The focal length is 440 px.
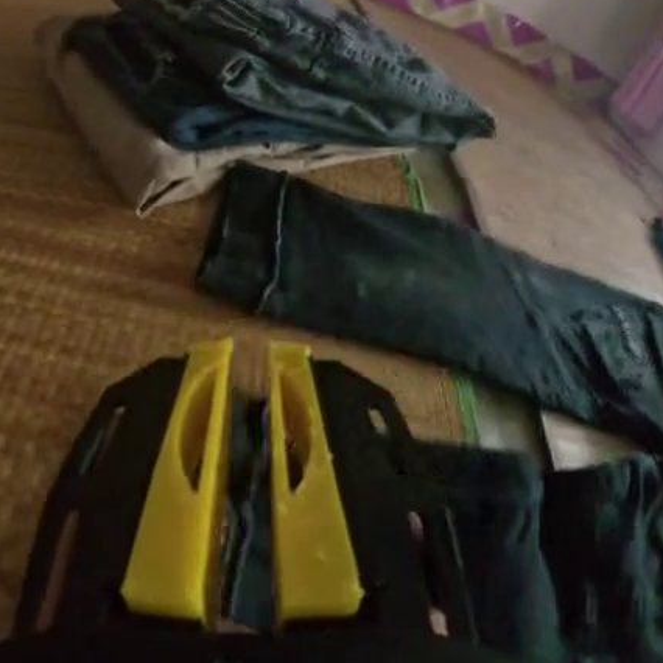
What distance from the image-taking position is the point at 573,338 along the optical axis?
464mm

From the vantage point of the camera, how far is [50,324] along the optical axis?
0.237 m

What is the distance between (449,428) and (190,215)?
25.9 cm

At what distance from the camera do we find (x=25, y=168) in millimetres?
302

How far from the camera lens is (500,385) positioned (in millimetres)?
366

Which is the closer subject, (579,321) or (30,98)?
(30,98)

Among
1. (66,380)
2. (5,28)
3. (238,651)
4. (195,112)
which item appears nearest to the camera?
(238,651)

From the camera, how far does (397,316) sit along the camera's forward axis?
1.149 feet

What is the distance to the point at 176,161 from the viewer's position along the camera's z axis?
308 mm

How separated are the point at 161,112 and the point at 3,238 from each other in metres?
0.159

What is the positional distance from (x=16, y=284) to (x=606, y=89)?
243.6cm

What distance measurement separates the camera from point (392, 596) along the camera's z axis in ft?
0.205

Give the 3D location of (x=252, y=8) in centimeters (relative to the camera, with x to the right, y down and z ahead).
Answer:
(-5.1, -25.1, 28.4)

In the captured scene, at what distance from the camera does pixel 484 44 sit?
5.179 feet

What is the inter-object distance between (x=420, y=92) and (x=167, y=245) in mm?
310

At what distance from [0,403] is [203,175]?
0.235 m

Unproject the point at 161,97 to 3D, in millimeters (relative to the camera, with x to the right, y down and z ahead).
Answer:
(-132, -193, 310)

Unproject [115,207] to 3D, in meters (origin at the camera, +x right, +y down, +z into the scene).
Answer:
(-0.168, -0.100, 0.312)

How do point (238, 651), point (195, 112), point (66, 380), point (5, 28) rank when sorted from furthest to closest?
point (5, 28)
point (195, 112)
point (66, 380)
point (238, 651)

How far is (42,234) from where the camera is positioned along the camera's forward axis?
10.72 inches

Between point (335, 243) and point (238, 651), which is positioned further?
point (335, 243)

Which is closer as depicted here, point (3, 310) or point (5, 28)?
point (3, 310)

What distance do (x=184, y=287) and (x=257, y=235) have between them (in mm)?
72
